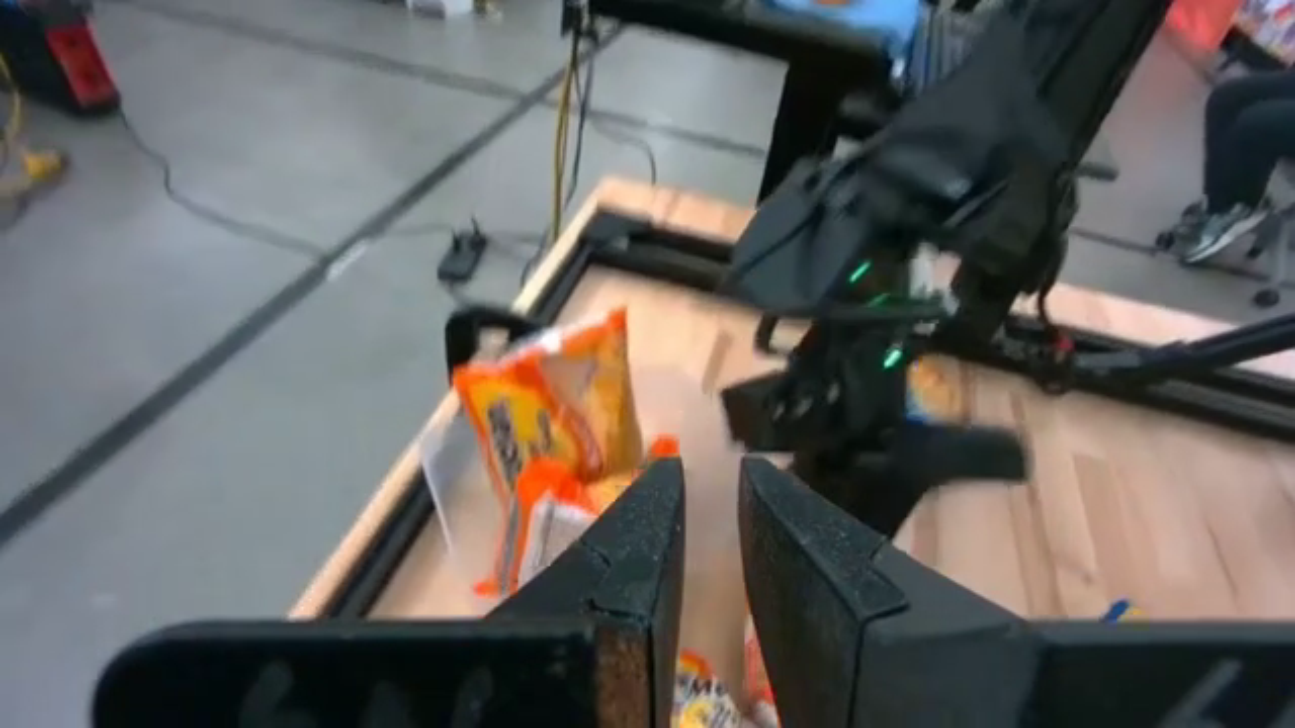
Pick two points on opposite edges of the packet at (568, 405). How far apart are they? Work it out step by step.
Physical size: about 9.6 cm
Endpoints: (478, 433), (629, 387)
Size in pixels = sqrt((629 - 478)^2 + (433 - 387)^2) = 158 px
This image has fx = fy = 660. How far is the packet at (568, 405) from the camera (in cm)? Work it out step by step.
Distance from the camera = focal length * physical size / size in pixels = 660 * 9.6 / 158 = 40.1 cm
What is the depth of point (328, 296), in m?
1.854
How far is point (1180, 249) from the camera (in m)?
2.527
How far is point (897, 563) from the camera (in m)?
0.069
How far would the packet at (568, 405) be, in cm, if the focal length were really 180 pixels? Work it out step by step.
Distance from the camera = focal length * physical size / size in pixels = 180 * 9.6 / 158 = 10.9 cm
